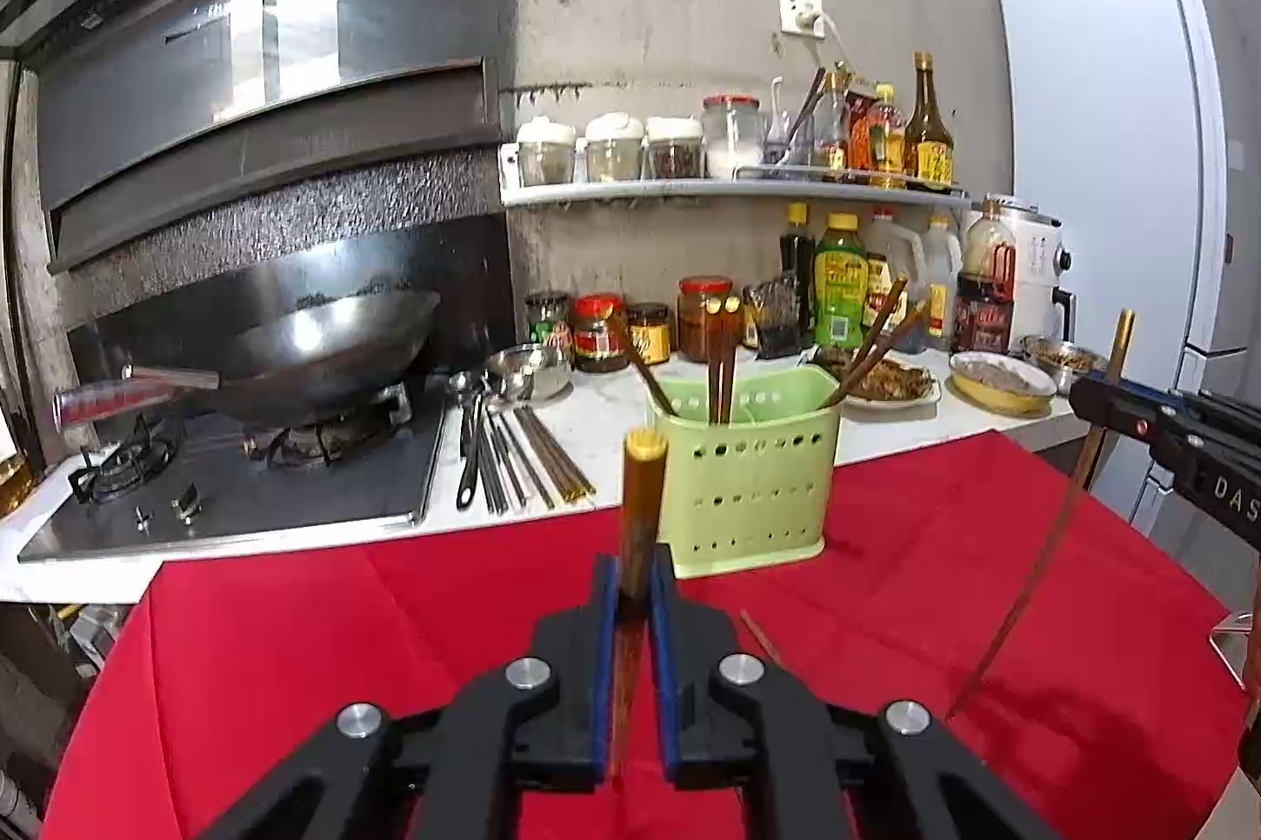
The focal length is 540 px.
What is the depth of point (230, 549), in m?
0.429
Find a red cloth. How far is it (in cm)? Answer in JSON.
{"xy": [203, 716], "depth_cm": 25.5}
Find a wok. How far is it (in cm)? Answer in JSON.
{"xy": [305, 367], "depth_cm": 45.3}
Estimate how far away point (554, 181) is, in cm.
66.1
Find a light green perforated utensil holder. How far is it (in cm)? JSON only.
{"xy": [745, 500], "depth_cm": 37.7}
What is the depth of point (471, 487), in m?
0.535
